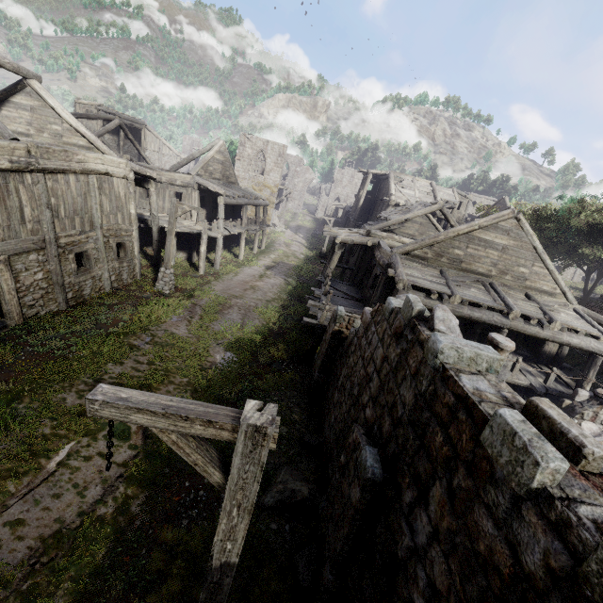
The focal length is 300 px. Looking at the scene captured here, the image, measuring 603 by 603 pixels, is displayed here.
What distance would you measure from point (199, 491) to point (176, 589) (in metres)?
1.80

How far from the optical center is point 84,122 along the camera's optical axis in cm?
3472

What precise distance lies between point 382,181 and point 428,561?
38463mm

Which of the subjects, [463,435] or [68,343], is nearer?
[463,435]

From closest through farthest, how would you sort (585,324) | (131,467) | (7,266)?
1. (131,467)
2. (7,266)
3. (585,324)

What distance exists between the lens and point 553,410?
8.60 ft

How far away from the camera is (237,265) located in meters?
24.5

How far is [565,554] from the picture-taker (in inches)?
69.1

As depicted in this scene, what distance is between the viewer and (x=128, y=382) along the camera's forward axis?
354 inches

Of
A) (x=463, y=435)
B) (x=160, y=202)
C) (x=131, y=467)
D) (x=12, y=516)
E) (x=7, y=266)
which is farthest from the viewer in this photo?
(x=160, y=202)

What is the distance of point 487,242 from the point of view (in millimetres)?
13289

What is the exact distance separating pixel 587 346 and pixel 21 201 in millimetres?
21107

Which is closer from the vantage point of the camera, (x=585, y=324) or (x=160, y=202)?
(x=585, y=324)

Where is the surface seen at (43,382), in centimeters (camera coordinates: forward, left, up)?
(825, 705, -220)

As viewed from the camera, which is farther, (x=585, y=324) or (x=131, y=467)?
(x=585, y=324)

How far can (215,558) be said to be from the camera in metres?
2.98

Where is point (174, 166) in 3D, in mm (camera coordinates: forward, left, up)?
(23375, 9825, 10482)

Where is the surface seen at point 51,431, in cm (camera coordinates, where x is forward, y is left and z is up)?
(679, 564, -292)

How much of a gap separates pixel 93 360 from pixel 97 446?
3525 millimetres

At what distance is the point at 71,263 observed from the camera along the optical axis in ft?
39.2

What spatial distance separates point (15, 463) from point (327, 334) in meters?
8.10

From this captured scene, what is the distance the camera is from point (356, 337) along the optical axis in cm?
769

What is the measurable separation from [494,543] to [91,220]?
1559 centimetres
